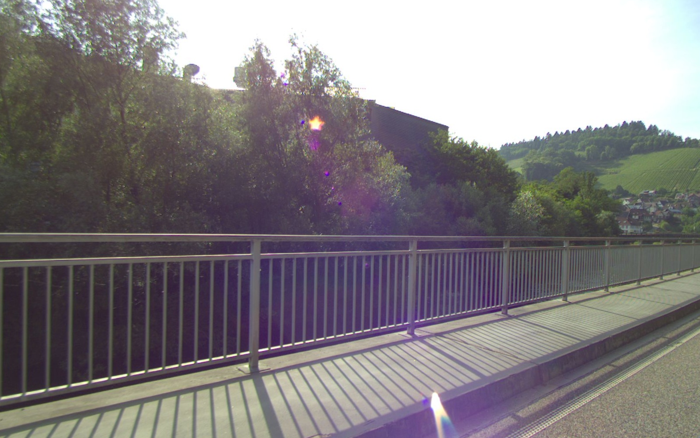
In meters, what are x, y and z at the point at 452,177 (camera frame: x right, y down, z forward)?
(11.60, -4.55, 49.56)

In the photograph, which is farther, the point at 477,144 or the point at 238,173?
the point at 477,144

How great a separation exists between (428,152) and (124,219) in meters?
33.8

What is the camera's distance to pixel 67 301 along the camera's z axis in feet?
58.4

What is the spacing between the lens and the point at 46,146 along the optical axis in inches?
751

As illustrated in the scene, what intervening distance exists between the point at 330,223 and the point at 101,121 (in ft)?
41.1

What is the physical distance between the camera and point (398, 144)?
52860 millimetres

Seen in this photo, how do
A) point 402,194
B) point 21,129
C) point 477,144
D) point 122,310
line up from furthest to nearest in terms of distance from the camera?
point 477,144, point 402,194, point 122,310, point 21,129

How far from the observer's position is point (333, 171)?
28181 mm

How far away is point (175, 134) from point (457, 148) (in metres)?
39.1

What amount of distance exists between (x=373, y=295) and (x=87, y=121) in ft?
61.3

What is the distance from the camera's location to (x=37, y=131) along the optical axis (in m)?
17.7

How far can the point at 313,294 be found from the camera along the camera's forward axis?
28490 mm

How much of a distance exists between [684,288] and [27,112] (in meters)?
23.5

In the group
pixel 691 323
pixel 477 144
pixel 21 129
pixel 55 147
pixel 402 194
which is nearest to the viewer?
pixel 691 323

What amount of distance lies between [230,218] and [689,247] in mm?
19131

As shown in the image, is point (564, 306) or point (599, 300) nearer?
point (564, 306)

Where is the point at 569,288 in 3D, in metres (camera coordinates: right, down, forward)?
(4.24, 1.29, 8.35)

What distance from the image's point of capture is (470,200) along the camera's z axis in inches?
1508

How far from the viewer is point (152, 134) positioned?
52.8 ft

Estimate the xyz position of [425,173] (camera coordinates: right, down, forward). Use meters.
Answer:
(7.76, -4.48, 44.64)

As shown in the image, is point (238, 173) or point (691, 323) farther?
point (238, 173)

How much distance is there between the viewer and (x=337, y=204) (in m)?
26.1
